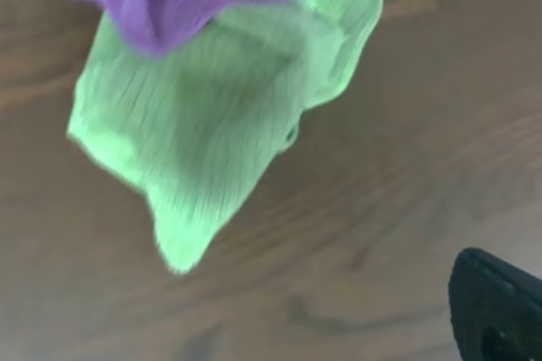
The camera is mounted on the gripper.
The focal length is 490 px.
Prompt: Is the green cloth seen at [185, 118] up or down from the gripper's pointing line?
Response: In the gripper's frame, pointing straight at the green cloth seen at [185, 118] requires the gripper to move down.

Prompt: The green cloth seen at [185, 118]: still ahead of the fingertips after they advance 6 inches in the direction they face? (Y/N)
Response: Y

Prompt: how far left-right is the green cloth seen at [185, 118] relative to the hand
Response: The off-center distance of the green cloth seen at [185, 118] from the gripper centerline is 0.014 meters to the left.

